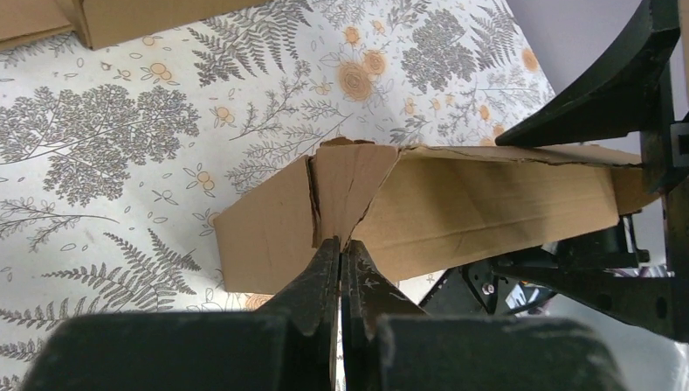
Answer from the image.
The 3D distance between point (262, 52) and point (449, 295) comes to 32.6 centimetres.
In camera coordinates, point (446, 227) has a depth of 18.7 centimetres.
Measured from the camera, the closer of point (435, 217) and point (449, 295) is point (435, 217).
